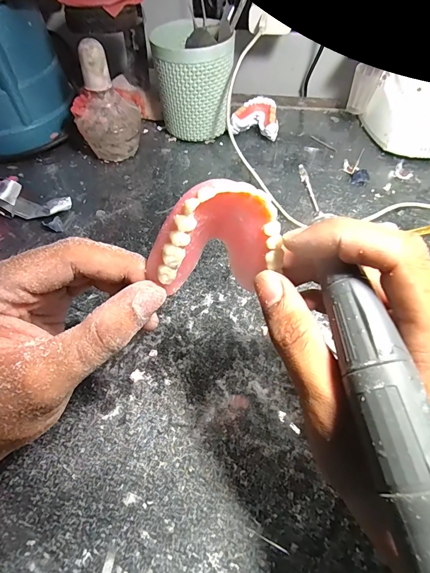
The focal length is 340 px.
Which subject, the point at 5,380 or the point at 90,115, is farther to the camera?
the point at 90,115

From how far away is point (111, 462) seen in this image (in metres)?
0.223

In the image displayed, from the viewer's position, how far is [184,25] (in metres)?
0.394

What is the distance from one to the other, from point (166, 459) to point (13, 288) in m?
0.149

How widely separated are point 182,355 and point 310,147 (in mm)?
319

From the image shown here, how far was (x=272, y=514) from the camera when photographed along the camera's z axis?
0.204m

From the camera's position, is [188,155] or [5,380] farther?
[188,155]

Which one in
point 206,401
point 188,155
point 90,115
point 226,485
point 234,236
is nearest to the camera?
point 234,236

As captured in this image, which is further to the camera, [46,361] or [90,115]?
[90,115]

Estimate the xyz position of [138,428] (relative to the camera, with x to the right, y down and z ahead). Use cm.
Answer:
(-5.3, 9.9, 23.5)

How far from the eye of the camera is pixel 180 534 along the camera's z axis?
7.84 inches

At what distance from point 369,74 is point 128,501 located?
0.502 meters

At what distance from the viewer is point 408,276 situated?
123 millimetres

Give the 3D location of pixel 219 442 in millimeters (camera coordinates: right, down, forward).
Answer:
(3, 105, 228)

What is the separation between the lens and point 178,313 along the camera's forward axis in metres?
0.290

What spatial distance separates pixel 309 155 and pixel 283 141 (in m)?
0.044

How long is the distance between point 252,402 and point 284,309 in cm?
12.3

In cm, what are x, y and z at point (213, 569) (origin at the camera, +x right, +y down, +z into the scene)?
(-0.1, 15.9, 19.0)

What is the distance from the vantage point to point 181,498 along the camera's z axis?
210mm

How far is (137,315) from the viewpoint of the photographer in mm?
150

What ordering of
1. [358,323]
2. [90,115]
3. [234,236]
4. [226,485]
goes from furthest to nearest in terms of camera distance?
1. [90,115]
2. [226,485]
3. [234,236]
4. [358,323]

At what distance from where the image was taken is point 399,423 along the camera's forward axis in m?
0.111

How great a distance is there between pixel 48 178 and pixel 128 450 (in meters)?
0.338
